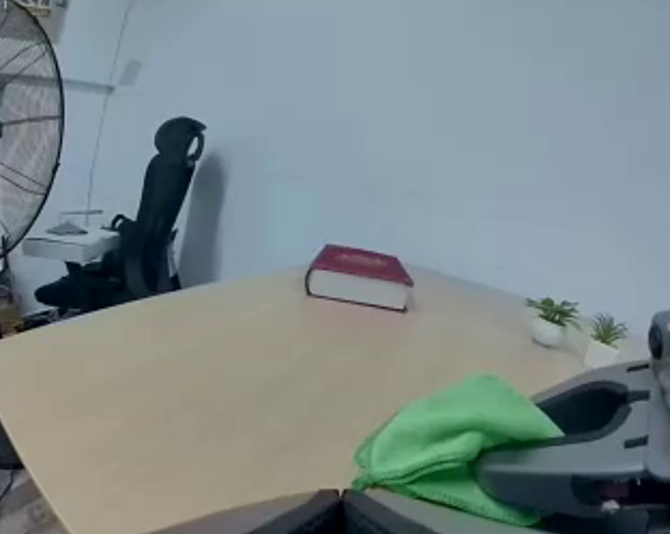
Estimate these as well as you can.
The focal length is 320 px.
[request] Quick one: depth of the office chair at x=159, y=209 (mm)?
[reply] 1257 mm
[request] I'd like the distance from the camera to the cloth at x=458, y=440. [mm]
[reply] 152 mm
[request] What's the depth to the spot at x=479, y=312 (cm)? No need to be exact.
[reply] 63 cm
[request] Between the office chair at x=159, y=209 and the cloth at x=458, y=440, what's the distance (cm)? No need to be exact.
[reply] 139 cm
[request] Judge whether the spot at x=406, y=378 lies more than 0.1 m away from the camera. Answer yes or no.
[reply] Yes
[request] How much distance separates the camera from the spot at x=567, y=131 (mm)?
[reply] 823 mm
